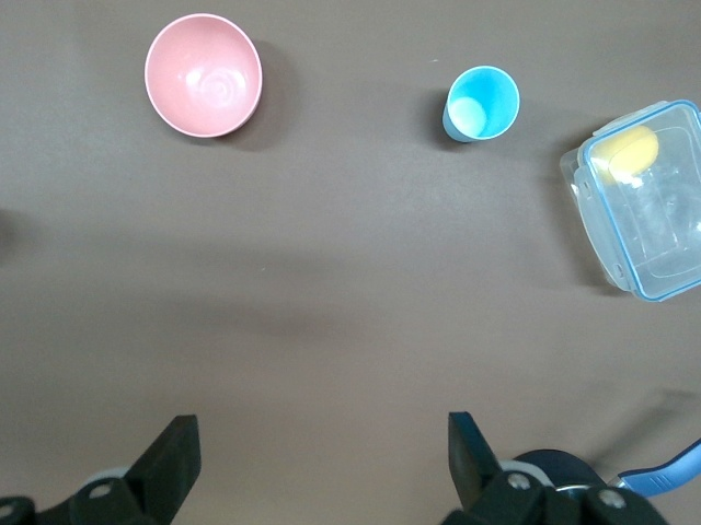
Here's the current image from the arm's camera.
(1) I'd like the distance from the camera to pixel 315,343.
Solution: Its depth is about 57.4 centimetres.
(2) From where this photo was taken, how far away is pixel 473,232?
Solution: Maybe 55.0 centimetres.
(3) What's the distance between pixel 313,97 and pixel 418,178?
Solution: Looks like 16.7 centimetres.
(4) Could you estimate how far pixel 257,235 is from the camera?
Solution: The depth is 55.6 centimetres.
